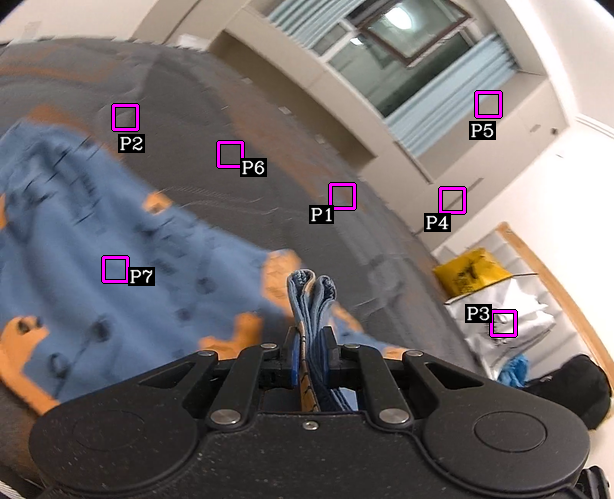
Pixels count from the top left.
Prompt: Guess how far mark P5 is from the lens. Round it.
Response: 189 cm

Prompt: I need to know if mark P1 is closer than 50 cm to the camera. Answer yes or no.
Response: no

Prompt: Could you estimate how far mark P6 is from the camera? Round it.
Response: 40 cm

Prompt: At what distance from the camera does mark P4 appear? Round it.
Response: 210 cm

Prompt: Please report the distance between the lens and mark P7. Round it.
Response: 13 cm

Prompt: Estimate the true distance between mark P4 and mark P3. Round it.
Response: 161 cm

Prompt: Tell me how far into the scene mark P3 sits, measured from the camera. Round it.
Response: 76 cm

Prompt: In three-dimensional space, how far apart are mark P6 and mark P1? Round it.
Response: 43 cm

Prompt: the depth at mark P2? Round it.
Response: 25 cm

